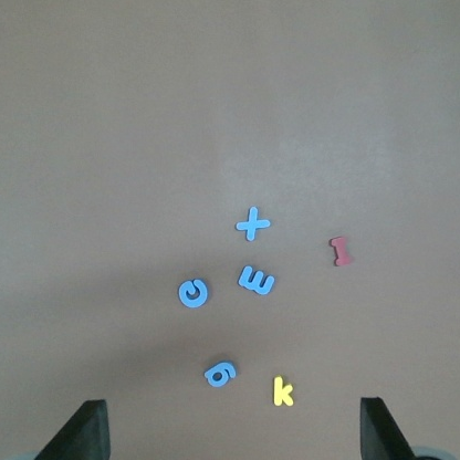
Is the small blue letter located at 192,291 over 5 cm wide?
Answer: No
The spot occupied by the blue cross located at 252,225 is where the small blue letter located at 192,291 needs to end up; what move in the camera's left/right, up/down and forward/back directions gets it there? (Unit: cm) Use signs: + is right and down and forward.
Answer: +7, -7, +0
